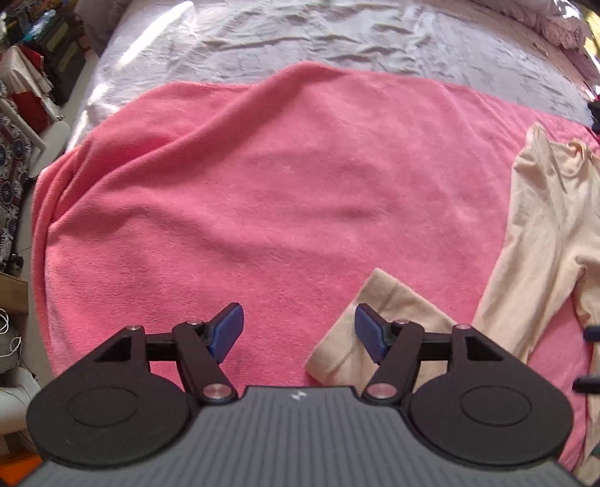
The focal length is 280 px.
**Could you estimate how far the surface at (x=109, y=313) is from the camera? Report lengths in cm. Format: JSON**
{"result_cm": 15.8}

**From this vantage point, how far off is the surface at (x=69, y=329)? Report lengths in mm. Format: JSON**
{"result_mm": 146}

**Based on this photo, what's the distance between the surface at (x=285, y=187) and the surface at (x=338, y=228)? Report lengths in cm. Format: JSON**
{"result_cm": 5.2}

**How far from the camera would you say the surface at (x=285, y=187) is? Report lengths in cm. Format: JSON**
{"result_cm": 21.3}

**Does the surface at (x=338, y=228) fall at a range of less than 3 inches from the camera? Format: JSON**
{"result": false}

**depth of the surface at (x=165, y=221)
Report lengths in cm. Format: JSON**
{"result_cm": 18.4}

